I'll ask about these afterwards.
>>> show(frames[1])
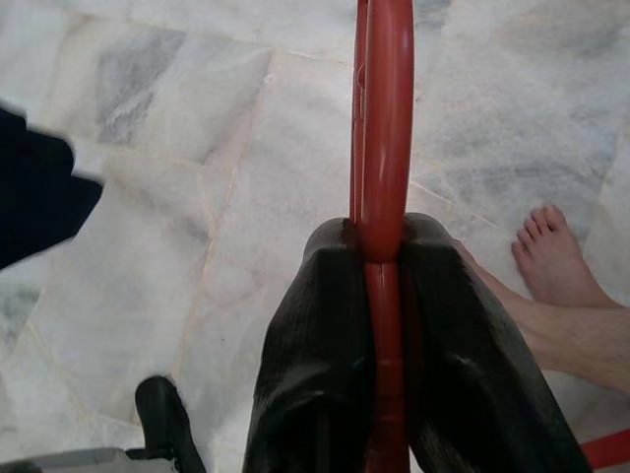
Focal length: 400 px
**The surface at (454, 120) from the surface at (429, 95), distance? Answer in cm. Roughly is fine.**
The distance is about 6 cm.

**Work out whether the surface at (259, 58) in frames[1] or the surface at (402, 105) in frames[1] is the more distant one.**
I'd go with the surface at (259, 58) in frames[1].

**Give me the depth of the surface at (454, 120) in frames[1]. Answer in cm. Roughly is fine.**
Depth: 67 cm.

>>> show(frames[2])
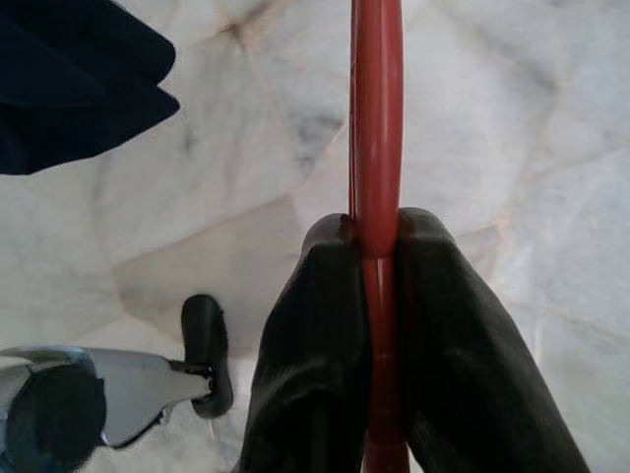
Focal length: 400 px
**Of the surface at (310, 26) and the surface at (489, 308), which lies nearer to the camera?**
the surface at (489, 308)

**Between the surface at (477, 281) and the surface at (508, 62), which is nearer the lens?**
The surface at (477, 281) sits closer.

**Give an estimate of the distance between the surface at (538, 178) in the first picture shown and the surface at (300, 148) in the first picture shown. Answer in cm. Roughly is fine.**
Approximately 40 cm.

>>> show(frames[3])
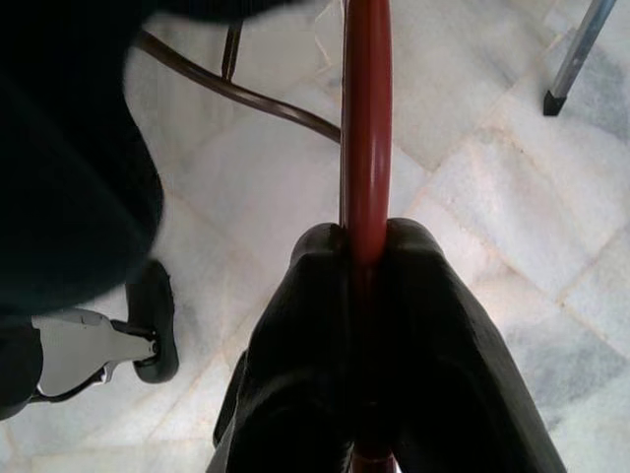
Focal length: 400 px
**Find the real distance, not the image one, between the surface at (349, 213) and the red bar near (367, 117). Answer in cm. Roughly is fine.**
Just about 2 cm.

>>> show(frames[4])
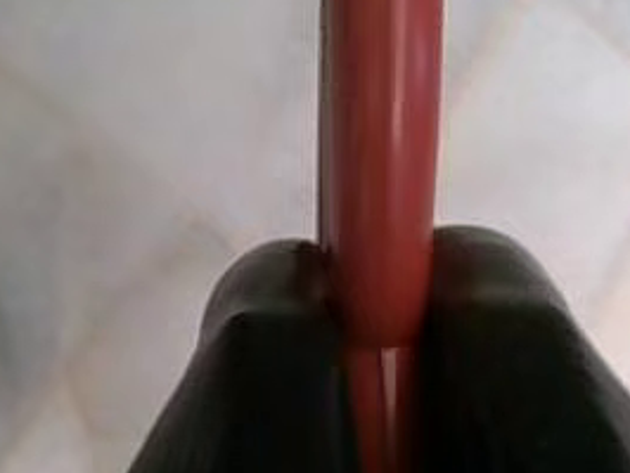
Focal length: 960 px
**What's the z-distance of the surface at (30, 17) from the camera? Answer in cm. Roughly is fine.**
65 cm from the camera.

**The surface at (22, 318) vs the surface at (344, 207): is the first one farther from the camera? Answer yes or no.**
yes

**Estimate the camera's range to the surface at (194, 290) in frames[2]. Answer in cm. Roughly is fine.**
65 cm, roughly.

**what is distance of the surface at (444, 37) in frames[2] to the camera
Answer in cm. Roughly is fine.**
It's roughly 65 cm from the lens.

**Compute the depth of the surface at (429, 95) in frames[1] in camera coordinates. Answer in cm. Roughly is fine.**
It's about 68 cm away.

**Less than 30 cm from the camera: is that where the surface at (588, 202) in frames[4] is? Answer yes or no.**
no

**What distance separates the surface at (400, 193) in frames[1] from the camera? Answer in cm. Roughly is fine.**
Roughly 7 cm from the viewpoint.

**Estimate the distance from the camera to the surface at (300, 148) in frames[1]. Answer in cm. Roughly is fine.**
It's roughly 69 cm from the lens.

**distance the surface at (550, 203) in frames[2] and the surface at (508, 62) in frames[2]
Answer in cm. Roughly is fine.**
roughly 24 cm

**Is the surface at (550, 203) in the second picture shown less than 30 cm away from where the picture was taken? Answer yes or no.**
no

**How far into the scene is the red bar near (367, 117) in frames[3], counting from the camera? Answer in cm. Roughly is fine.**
The red bar near (367, 117) in frames[3] sits about 7 cm away.

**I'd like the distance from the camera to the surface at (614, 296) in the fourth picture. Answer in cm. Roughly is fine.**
It's 63 cm away.

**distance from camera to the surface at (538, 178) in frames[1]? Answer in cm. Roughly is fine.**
64 cm.

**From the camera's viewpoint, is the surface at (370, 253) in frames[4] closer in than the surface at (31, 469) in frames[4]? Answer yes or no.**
yes

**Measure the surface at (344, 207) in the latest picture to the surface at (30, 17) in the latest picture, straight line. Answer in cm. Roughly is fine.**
Estimated: 63 cm.

